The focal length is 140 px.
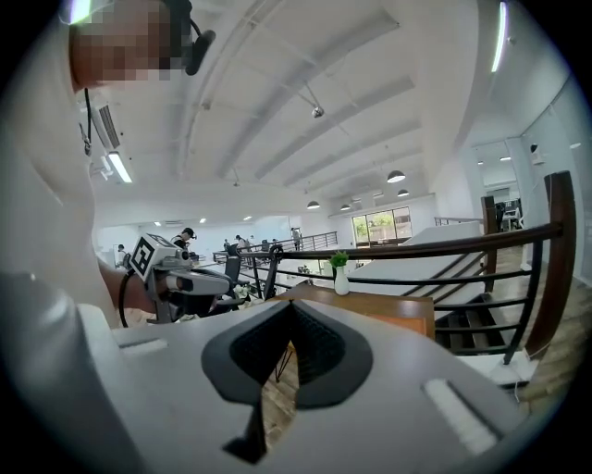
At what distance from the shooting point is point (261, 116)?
2503mm

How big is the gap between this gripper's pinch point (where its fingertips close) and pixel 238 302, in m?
1.241

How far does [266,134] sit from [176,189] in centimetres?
359.8

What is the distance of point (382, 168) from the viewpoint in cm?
512.5

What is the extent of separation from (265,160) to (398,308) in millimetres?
5077

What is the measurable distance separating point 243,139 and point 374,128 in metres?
3.648

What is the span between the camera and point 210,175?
443.8 centimetres

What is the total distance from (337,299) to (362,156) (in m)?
5.439

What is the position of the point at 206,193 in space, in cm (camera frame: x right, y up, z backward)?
(-318.4, 146.8, -457.2)

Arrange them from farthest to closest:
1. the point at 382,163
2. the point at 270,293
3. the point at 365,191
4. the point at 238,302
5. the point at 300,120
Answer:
the point at 365,191 → the point at 382,163 → the point at 300,120 → the point at 270,293 → the point at 238,302

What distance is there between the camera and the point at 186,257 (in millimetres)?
239

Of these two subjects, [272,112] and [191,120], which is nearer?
[191,120]

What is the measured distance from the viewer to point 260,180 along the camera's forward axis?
554.1 centimetres

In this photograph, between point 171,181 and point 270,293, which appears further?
point 171,181

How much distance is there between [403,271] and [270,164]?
4.977 m

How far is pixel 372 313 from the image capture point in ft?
2.072

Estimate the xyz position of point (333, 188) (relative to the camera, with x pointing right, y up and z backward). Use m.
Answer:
(2.041, 2.275, -6.819)

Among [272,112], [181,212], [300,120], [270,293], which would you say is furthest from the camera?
[181,212]

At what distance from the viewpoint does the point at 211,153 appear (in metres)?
3.323

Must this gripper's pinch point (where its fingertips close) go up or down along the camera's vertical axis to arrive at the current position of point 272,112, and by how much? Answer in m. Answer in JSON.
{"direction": "up", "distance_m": 2.515}

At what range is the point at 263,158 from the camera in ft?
14.206

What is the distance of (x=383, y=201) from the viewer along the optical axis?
6.398 meters

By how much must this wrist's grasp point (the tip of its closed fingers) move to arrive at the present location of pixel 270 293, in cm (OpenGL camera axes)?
(-21.8, -53.7, -119.7)

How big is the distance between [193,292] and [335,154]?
555.4 centimetres

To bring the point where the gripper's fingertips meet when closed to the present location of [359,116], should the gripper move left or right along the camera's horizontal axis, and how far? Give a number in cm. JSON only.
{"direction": "right", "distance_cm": 165.2}

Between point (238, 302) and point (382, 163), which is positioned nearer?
point (238, 302)

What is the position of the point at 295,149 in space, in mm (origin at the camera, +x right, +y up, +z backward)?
(65, 2568, -3939)
